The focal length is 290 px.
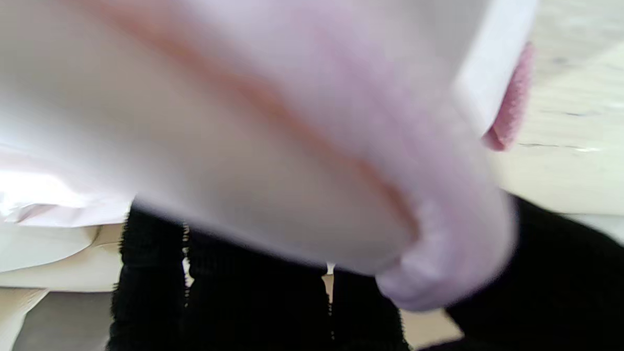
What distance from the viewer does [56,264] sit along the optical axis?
401 mm

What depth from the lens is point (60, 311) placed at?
38.4cm

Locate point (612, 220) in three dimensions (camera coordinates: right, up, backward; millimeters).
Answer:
(535, -80, -511)

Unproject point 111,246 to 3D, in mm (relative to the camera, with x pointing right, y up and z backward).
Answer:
(-294, -104, -412)

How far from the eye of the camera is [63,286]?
39.5 centimetres

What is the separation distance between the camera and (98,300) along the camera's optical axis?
1.296 ft

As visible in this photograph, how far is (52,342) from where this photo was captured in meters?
0.363

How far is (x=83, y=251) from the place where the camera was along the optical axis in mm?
407

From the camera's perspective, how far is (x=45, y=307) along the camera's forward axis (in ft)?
1.266

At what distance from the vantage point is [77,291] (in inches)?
15.64

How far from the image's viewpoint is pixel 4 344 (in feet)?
1.173

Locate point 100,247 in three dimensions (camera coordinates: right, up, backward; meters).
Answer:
(-0.310, -0.105, -0.410)
